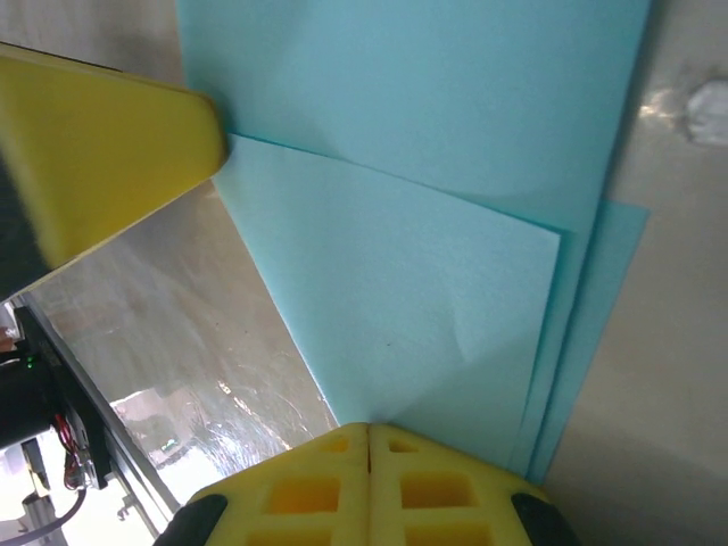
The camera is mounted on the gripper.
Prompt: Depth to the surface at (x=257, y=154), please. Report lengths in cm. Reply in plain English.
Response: About 9.6 centimeters from the camera.

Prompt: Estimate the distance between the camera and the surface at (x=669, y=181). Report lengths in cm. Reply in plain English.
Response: 4.7 centimeters from the camera.

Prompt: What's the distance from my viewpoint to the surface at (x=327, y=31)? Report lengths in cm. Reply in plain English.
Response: I'd estimate 7.4 centimeters.

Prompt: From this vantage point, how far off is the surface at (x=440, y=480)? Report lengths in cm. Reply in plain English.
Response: Looks like 7.1 centimeters.

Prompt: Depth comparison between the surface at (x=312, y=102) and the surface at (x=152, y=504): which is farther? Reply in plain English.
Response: The surface at (x=152, y=504) is the farther one.

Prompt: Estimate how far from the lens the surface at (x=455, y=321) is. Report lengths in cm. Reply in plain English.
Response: 7.1 centimeters.

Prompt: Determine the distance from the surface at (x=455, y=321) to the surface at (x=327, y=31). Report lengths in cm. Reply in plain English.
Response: Best guess: 5.2 centimeters.

